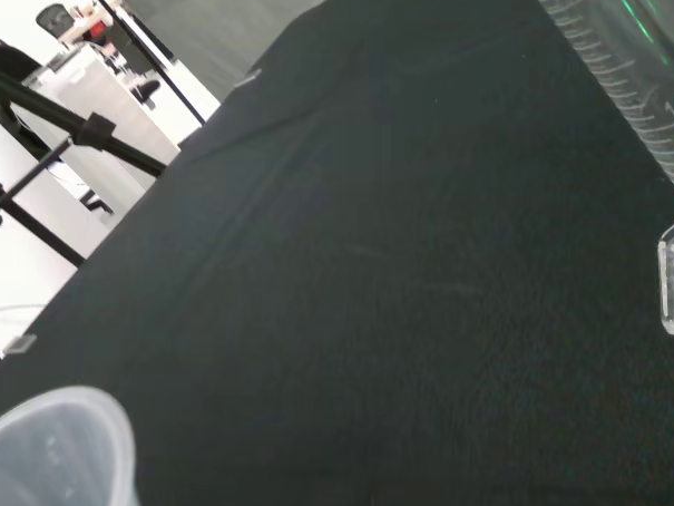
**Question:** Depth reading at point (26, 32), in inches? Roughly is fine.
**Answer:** 217 in

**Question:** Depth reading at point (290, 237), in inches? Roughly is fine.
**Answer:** 18 in

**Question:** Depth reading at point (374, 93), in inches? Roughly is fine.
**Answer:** 22 in

